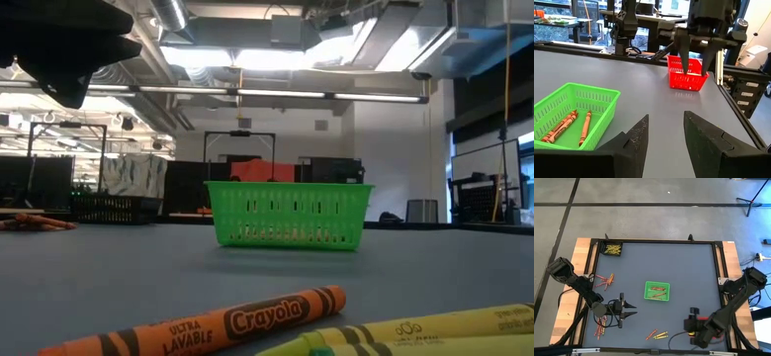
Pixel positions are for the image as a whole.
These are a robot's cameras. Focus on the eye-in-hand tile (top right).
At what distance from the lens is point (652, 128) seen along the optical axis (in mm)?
313

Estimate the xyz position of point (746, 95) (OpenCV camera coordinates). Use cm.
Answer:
(38.1, 2.5, 65.4)

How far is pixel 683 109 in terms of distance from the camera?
0.383 m

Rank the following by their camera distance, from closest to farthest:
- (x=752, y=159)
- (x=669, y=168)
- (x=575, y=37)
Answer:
(x=752, y=159), (x=669, y=168), (x=575, y=37)

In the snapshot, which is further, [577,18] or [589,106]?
[577,18]

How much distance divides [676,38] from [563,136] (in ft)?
0.909

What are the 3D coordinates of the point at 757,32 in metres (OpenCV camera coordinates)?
(1.686, -0.901, 2.603)

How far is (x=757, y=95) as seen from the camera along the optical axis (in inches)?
25.60

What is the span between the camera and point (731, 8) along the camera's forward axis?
0.276 m

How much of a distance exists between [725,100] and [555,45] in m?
0.709

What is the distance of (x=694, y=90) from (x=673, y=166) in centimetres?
27.2

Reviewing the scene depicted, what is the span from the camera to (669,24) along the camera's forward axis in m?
0.322

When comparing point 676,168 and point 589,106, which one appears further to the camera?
point 589,106

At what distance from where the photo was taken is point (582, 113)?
12.61 inches

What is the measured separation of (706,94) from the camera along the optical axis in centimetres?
46.6

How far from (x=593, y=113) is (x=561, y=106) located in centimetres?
6.1

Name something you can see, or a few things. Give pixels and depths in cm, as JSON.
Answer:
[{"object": "red tray", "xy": [687, 79], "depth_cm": 45.1}, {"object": "green tray", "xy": [557, 116], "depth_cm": 27.5}]

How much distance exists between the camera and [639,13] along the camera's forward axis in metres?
0.990
